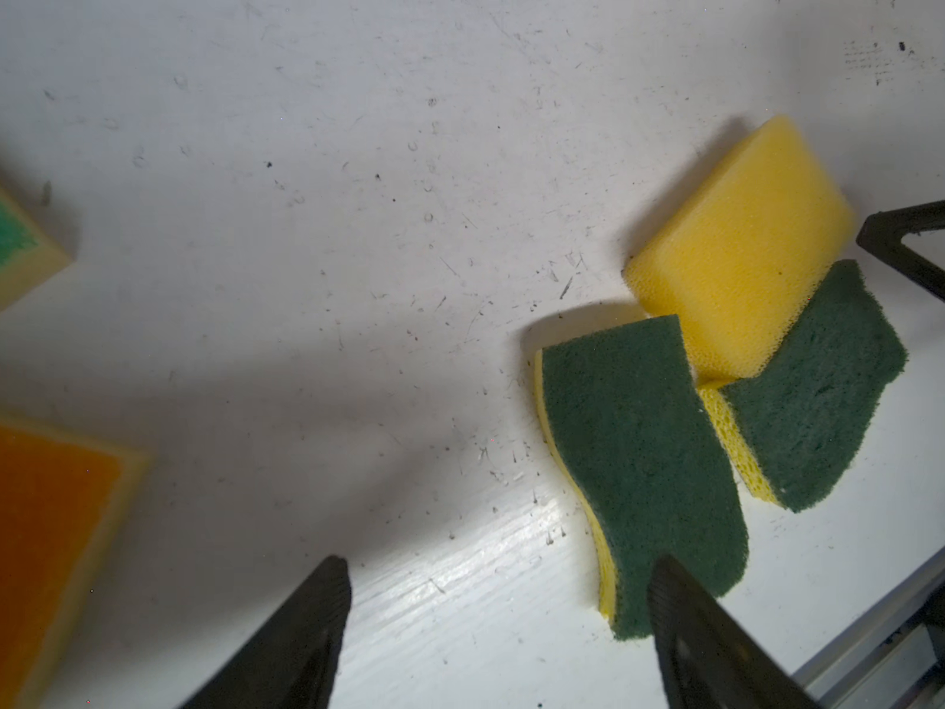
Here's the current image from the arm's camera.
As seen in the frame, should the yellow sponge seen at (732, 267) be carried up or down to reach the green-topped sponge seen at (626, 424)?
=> down
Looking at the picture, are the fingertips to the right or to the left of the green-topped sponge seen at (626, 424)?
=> left
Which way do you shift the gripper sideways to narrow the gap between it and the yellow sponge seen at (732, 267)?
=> right
